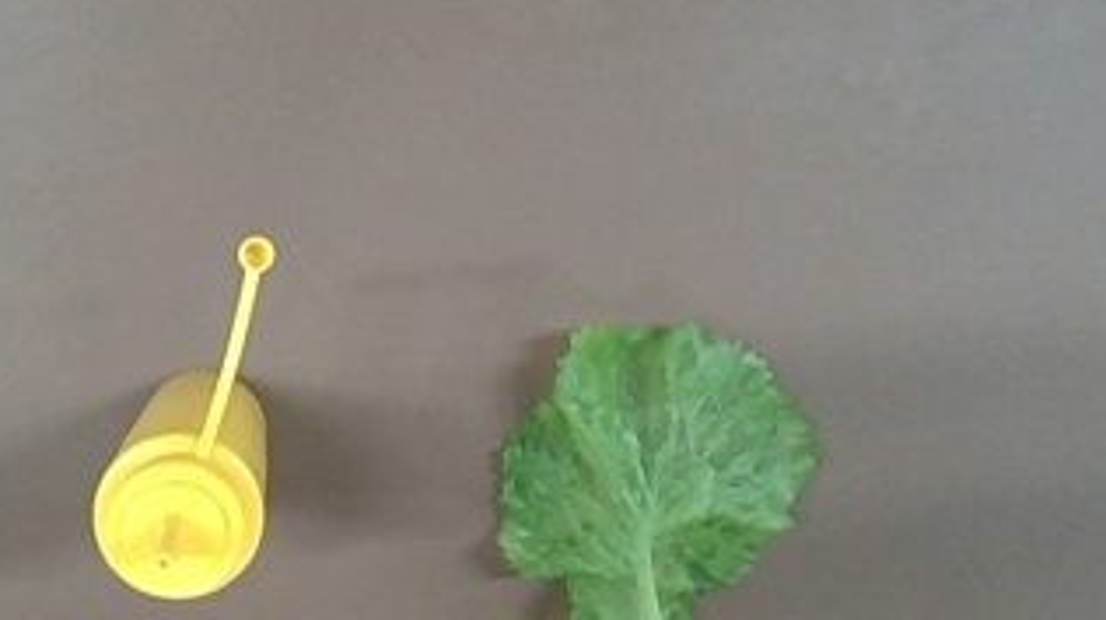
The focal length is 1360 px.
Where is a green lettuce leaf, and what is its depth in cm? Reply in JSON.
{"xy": [663, 460], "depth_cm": 51.0}
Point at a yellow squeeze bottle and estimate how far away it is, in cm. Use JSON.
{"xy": [183, 492], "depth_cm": 36.9}
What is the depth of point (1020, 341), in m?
0.532
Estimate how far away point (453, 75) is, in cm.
51.4
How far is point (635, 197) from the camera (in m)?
0.521
